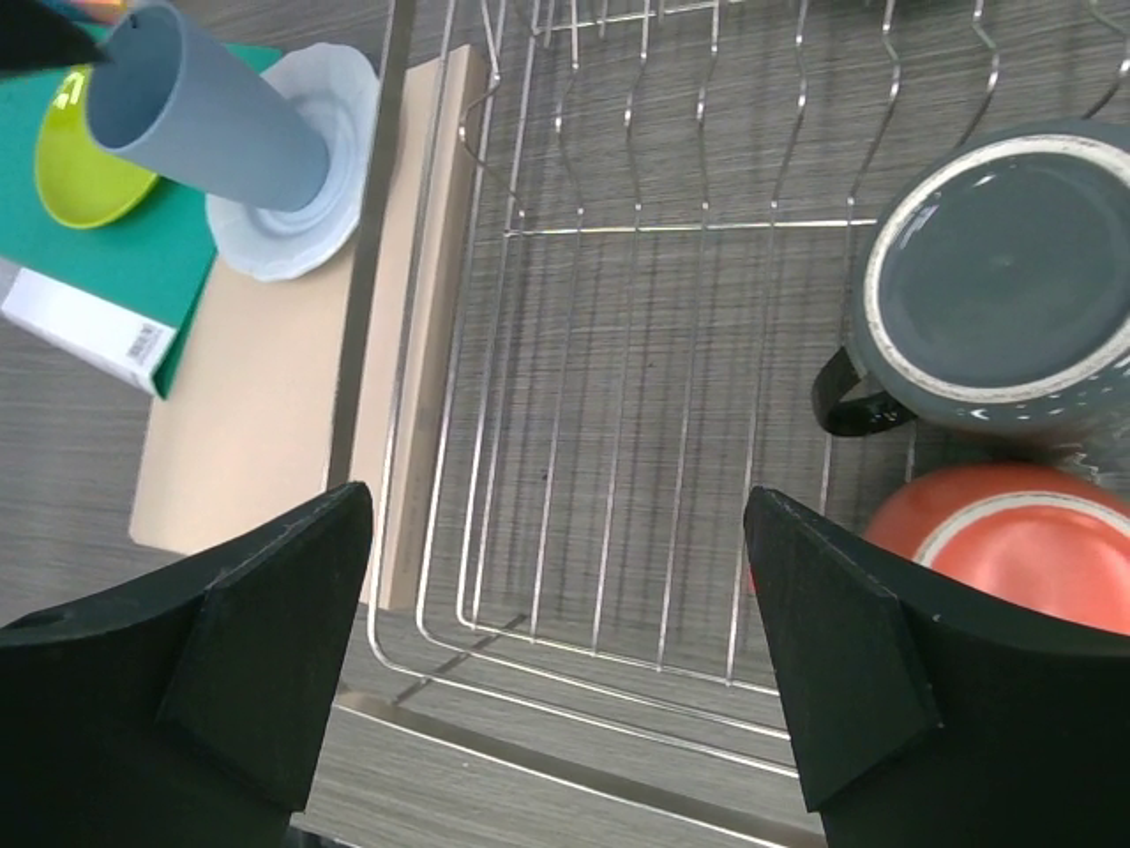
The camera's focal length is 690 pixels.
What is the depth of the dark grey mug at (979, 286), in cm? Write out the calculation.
True span ~ 8.0 cm
Endpoints: (969, 432), (990, 134)
Span in the image = sqrt((990 - 969)**2 + (432 - 134)**2) = 299 px
Depth = focal length * true span / span in the image = 690 * 8.0 / 299 = 18.5 cm
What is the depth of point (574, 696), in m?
0.328
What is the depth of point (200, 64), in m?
0.320
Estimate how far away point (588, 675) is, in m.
0.326
